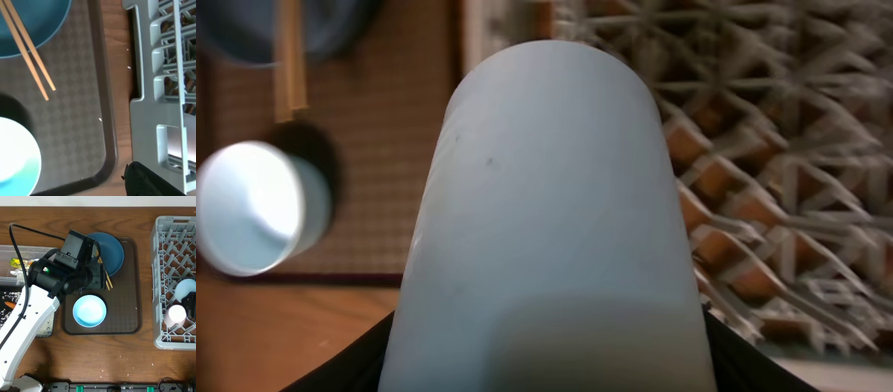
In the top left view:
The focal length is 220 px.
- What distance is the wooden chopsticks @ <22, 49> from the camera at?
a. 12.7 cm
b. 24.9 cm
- b
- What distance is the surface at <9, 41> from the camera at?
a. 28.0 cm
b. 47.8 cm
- a
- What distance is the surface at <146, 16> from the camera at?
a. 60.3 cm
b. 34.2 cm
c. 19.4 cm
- b
